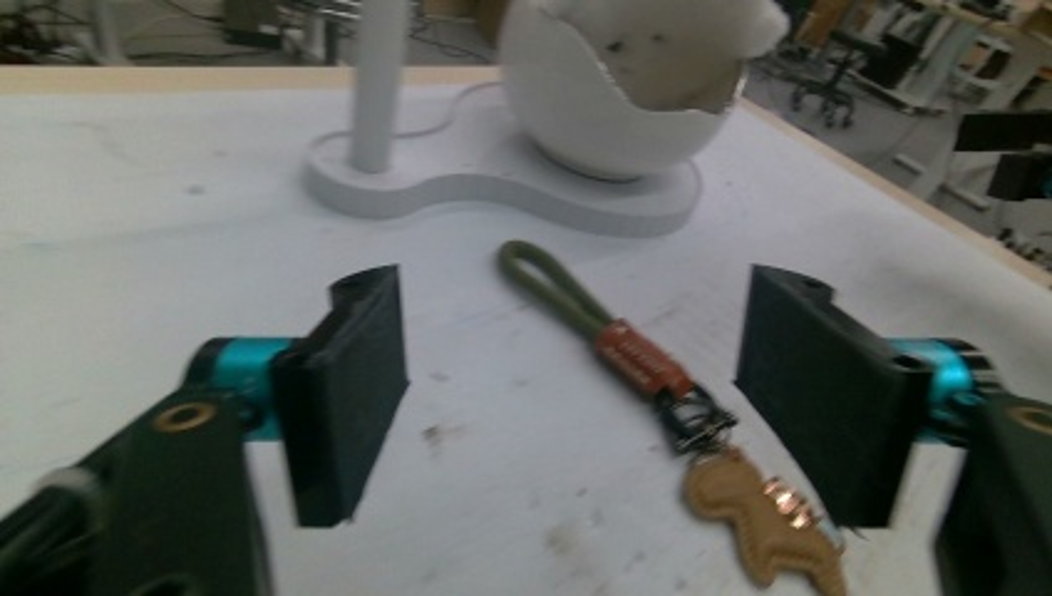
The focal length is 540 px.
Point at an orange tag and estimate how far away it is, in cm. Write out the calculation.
Pixel: (643, 366)
Endpoints: (601, 330), (682, 396)
Size in pixels = √((682 - 601)² + (396 - 330)²) = 104 px
Physical size ≈ 4.0 cm
Distance from the camera = focal length · physical size / size in pixels = 540 · 4.0 / 104 = 20.8 cm
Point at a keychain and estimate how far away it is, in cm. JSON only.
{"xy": [782, 540], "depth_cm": 17.7}
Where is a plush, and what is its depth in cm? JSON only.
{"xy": [671, 43], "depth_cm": 27.8}
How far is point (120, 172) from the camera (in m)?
0.229
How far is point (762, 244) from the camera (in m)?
0.342
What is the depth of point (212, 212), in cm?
22.6
